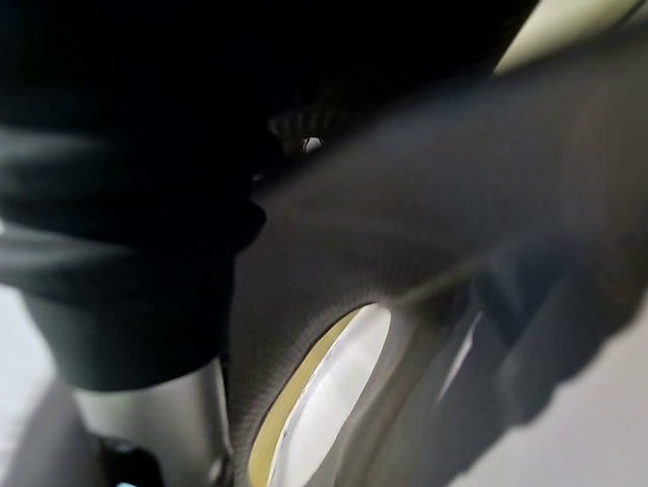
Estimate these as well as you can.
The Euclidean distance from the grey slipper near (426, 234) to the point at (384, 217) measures 1.6 cm.
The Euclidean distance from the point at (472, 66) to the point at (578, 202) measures 5.8 cm.
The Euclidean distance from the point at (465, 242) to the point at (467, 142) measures 3.3 cm.
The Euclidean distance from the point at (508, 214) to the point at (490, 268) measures 2.0 cm.
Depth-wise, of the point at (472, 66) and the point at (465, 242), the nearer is the point at (472, 66).
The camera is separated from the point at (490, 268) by 10.3 cm.
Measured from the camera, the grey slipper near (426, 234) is 9.0 cm away.
